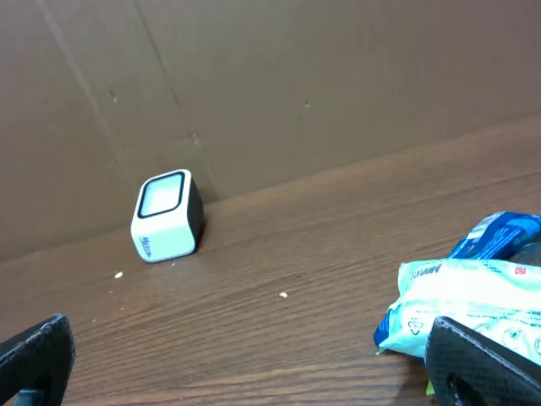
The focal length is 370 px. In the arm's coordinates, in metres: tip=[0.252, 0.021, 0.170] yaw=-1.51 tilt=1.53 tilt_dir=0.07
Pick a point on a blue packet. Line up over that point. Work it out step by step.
Blue packet: at (507, 229)
Where the gripper would land: below the picture
Gap right in the picture ≈ 0.177 m
Gap up in the picture ≈ 0.191 m
Picture right, in the arm's axes = (cos(yaw), sin(yaw)) = (cos(-1.51), sin(-1.51)) = (0.061, -0.998)
Picture up, in the arm's axes = (-sin(yaw), cos(yaw)) = (0.998, 0.061)
Move = gap right · picture right + gap up · picture up = 0.177 · (0.061, -0.998) + 0.191 · (0.998, 0.061) = (0.201, -0.165) m
Target = tip + move = (0.252, 0.021) + (0.201, -0.165) = (0.453, -0.144) m
Length of the move = √(0.201² + (-0.165)²) = 0.260 m
Lined up before moving (within 0.02 m)? 0.260 ≥ 0.02, so no
